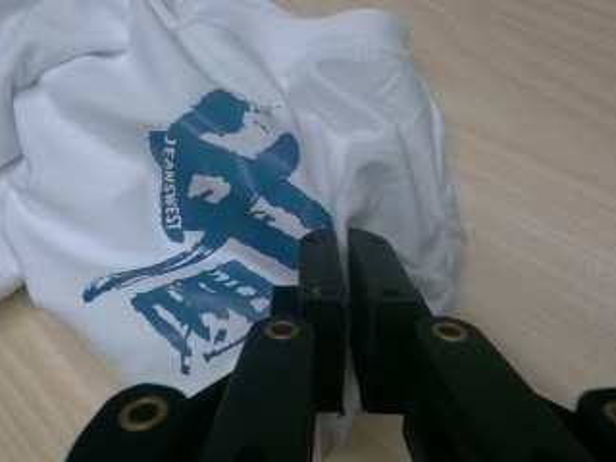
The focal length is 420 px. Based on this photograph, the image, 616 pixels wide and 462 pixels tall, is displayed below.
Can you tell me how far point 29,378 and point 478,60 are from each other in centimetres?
19.7

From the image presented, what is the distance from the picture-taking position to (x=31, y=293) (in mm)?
119

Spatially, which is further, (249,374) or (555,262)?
(555,262)

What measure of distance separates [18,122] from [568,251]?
19.3 centimetres

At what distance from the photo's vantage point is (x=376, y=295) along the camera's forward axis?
2.97 inches

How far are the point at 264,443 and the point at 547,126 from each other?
14.6cm

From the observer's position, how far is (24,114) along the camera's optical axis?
0.15 m

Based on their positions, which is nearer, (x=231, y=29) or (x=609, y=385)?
(x=609, y=385)

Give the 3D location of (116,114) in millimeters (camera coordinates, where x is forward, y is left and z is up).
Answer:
(135, 63, 38)

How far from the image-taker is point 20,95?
154 millimetres

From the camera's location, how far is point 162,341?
3.73 inches

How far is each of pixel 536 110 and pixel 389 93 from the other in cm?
5.3

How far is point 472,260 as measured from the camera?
0.13 metres

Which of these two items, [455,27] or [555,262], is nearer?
[555,262]

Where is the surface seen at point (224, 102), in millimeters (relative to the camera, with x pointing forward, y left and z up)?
(136, 27, 42)

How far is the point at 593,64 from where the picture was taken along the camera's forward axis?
15.3 cm

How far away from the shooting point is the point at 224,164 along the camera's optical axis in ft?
0.40
